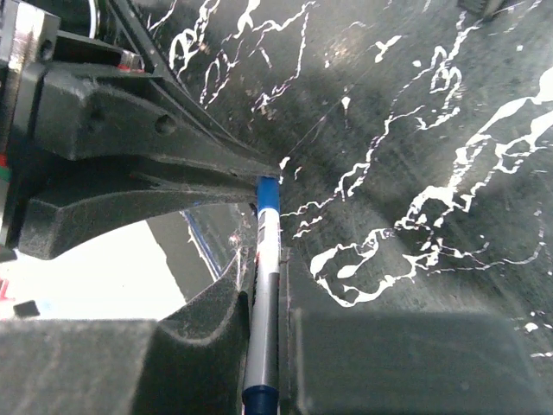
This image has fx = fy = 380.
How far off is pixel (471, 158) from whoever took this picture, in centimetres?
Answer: I'd say 17.4 centimetres.
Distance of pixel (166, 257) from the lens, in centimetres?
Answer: I'd estimate 34.5 centimetres.
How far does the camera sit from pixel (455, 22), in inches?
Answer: It's 6.7 inches away.
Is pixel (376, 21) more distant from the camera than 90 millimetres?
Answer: Yes
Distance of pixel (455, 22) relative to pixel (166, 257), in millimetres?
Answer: It comes to 286 millimetres.
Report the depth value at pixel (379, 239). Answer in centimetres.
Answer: It's roughly 20.9 centimetres from the lens.
